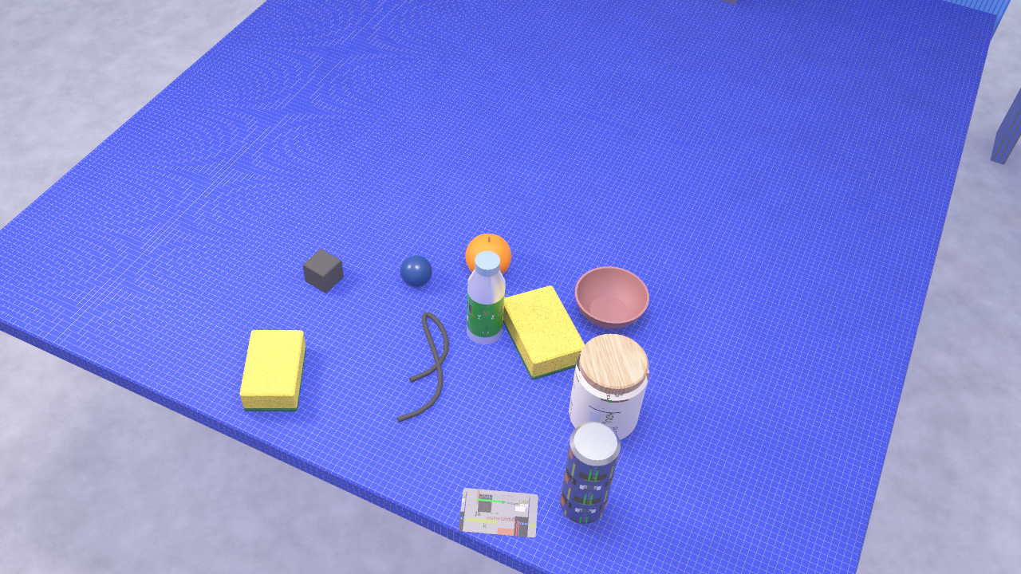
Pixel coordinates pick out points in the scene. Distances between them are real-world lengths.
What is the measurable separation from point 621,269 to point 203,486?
949mm

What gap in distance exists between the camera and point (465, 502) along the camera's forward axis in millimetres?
1120

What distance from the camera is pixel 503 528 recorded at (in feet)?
3.612

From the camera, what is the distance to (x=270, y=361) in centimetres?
119.2

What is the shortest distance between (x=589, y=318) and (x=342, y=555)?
29.58 inches

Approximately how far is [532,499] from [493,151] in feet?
1.947

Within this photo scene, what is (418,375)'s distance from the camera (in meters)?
1.225

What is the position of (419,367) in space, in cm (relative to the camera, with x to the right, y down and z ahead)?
(-11.5, 10.1, 124.1)

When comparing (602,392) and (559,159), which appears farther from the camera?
(559,159)

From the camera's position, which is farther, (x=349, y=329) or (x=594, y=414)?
(x=349, y=329)

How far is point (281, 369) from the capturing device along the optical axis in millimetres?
1185

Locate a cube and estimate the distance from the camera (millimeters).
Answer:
(323, 270), 1290 millimeters

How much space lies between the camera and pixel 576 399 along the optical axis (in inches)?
45.32

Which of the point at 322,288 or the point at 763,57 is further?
the point at 763,57

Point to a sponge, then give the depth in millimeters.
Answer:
[542,332], 1239 millimeters

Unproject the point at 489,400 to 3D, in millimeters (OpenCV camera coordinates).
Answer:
(-26, 139, 1213)

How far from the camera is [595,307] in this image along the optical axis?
4.309 feet

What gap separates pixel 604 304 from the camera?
4.320 feet

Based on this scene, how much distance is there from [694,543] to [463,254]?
0.504m
